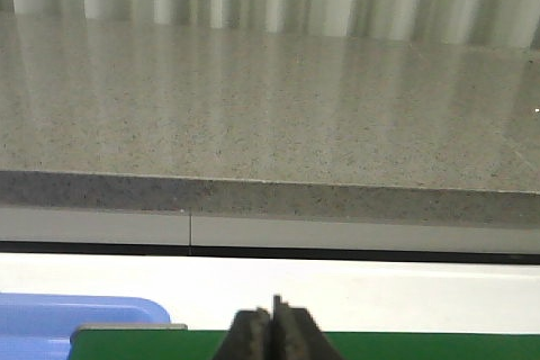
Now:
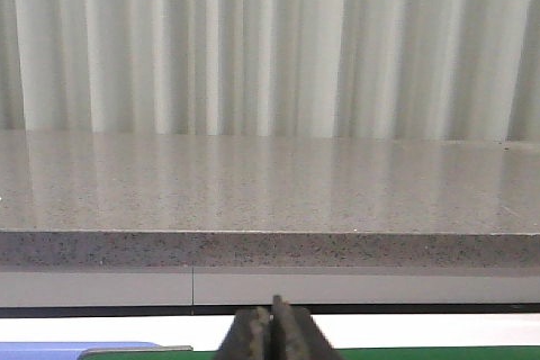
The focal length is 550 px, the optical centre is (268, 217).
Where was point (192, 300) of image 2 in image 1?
[190, 241]
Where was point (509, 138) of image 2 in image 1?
[534, 45]
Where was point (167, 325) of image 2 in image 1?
[163, 268]
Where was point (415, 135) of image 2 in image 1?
[435, 37]
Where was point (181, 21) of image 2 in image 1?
out of view
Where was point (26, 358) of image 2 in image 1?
[24, 311]
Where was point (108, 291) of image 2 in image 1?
[105, 231]
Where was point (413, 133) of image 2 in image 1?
[432, 35]
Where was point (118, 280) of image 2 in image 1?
[114, 221]
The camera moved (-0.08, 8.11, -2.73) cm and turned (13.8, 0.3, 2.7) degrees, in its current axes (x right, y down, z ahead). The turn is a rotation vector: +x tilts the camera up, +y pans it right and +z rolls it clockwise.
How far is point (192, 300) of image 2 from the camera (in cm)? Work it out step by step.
Same point in image 1: (190, 241)
Lens distortion: small
Without the rotation = (190, 241) rotated by (-13.8, -0.3, -2.7) degrees = (188, 382)
Shift in y = 382 - 300 = 82 px
Pixels from centre = 382 - 217 = 165 px
Depth = (focal length × move down - pixels from centre × move ahead) / shift = (550 × 8.11 - 165 × (-2.73)) / 82 = (4460.5 - (-450.45)) / 82 = 4910.95 / 82 = 59.9 cm
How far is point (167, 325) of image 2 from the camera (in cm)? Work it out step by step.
Same point in image 1: (163, 268)
Lens distortion: small
Without the rotation = (163, 268) rotated by (-13.8, -0.3, -2.7) degrees = (160, 413)
Shift in y = 413 - 325 = 88 px
Pixels from centre = 413 - 217 = 196 px
Depth = (focal length × move down - pixels from centre × move ahead) / shift = (550 × 8.11 - 196 × (-2.73)) / 88 = (4460.5 - (-535.08)) / 88 = 4995.58 / 88 = 56.8 cm
